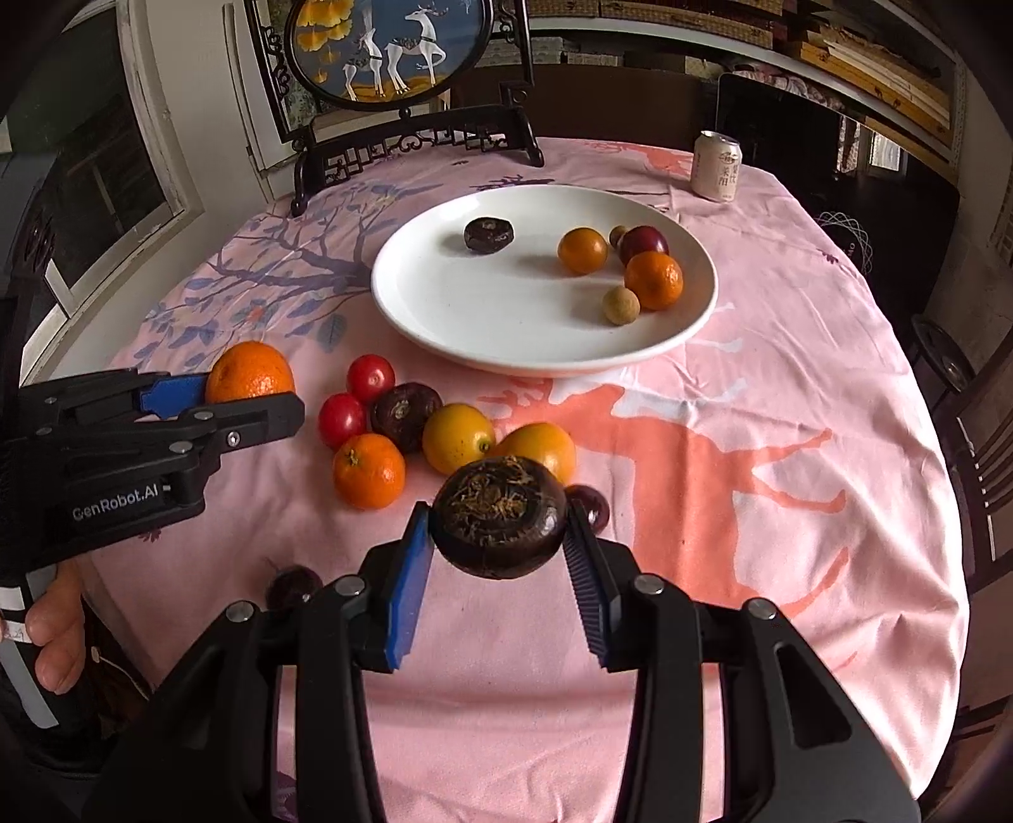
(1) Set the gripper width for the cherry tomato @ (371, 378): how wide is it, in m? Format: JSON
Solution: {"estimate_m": 0.029}
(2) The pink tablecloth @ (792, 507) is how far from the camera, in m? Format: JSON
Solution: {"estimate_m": 0.161}
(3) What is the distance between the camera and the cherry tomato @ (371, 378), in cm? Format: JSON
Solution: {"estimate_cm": 21.3}
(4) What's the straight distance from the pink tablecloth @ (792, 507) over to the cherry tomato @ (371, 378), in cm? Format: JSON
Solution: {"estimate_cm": 24.5}
